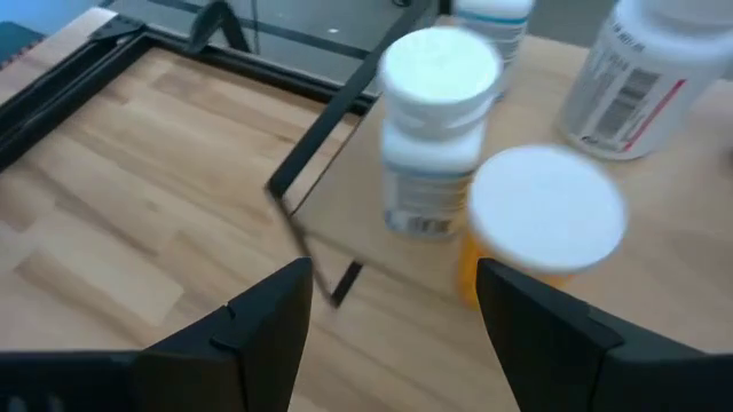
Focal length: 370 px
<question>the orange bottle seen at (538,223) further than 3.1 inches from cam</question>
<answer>Yes</answer>
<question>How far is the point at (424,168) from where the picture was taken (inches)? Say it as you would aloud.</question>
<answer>Five inches</answer>
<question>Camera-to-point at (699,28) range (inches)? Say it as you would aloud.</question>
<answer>Five inches</answer>
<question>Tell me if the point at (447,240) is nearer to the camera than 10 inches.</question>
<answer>Yes</answer>
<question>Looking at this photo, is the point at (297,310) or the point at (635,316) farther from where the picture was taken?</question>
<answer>The point at (635,316)</answer>
